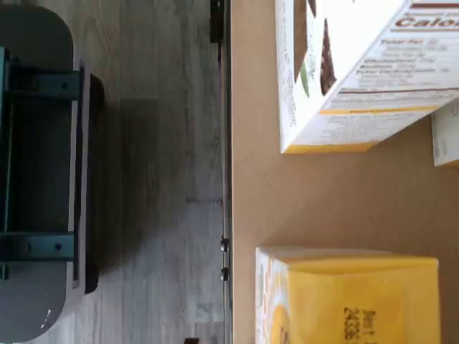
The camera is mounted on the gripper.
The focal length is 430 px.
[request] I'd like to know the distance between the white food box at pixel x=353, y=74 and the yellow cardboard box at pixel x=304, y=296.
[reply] Roughly 6.5 centimeters
